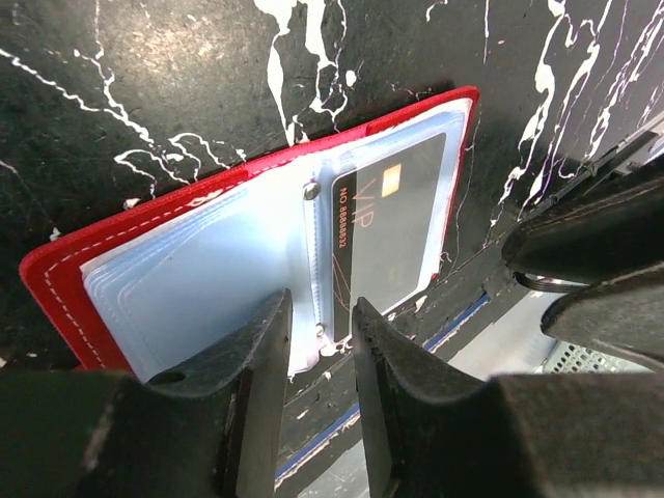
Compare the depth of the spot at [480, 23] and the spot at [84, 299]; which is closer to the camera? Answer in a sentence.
I'd say the spot at [84, 299].
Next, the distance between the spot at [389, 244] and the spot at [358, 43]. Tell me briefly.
About 7.7cm.
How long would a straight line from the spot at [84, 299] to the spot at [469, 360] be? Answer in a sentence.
That's roughly 36.8cm.
